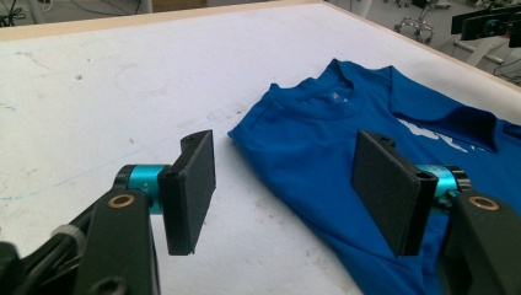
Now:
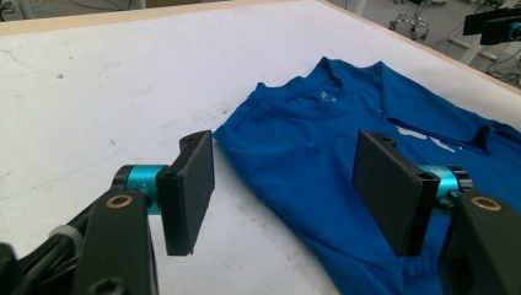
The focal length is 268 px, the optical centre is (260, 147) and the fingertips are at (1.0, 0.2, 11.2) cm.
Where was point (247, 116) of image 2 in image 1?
[262, 116]
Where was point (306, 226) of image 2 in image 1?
[324, 223]
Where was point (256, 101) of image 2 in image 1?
[270, 101]
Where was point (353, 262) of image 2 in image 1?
[372, 258]
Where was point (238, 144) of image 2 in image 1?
[255, 143]
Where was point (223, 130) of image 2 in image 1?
[239, 130]
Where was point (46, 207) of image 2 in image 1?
[71, 202]
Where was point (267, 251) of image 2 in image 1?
[286, 247]
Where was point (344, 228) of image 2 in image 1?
[361, 224]
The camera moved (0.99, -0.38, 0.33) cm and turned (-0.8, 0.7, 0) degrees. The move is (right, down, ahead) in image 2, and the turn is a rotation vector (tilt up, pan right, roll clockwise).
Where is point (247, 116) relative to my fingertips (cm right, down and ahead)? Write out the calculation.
Same point in image 1: (262, 116)
Lens distortion: small, but the shift is too small to rely on once the turn is undone
Depth ≈ 24.1 cm
Right of the camera = (x - centre x) · depth / focal length = (247 - 260) · 24.1 / 268 = -1.2 cm
Down from the camera = (y - centre y) · depth / focal length = (116 - 147) · 24.1 / 268 = -2.8 cm
Offset = (right, down, depth) - fingertips = (-1.2, -2.8, 24.1) - (1.0, 0.2, 11.2) = (-2.2, -3.0, 12.9) cm
Between the fingers? no
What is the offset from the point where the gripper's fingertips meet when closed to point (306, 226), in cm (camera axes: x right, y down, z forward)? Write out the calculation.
Same point in image 1: (324, 223)
Lens distortion: small
With the camera's turn undone = (324, 223) rotated by (0.8, -0.7, 0) degrees = (320, 219)
Parallax in x = 320 - 306 = 14 px
Pixels from centre = 320 - 260 = 60 px
Depth = (focal length · move right - pixels from centre · move ahead) / parallax = (268 · 0.99 - 60 · 0.33) / 14 = (265.32 - 19.8) / 14 = 245.52 / 14 = 17.5 cm
Right of the camera = (x - centre x) · depth / focal length = (306 - 260) · 17.5 / 268 = 3.0 cm
Down from the camera = (y - centre y) · depth / focal length = (226 - 147) · 17.5 / 268 = 5.2 cm
Offset = (right, down, depth) - fingertips = (3.0, 5.2, 17.5) - (1.0, 0.2, 11.2) = (2.0, 5.0, 6.3) cm
Between the fingers? no
